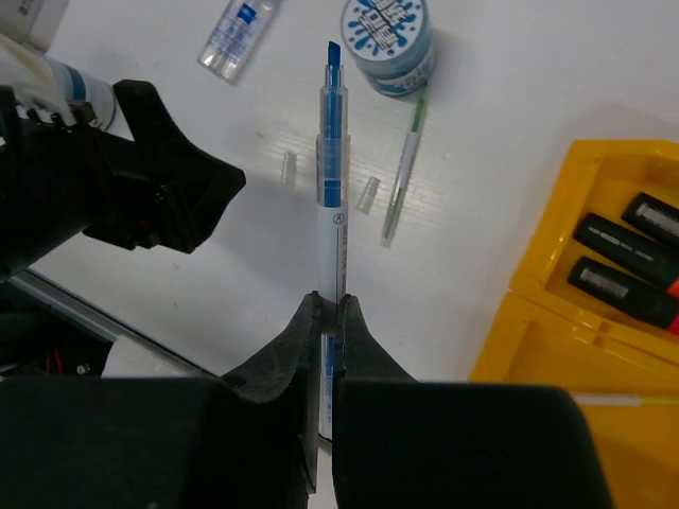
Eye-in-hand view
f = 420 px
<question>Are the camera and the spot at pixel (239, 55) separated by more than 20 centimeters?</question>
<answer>yes</answer>
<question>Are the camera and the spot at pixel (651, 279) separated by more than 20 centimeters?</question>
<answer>yes</answer>
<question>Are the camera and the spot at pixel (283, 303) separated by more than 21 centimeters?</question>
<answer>yes</answer>
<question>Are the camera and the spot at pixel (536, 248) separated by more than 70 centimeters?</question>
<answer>no</answer>
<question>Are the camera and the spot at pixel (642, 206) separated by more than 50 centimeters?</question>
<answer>no</answer>
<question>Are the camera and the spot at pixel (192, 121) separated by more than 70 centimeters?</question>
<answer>no</answer>
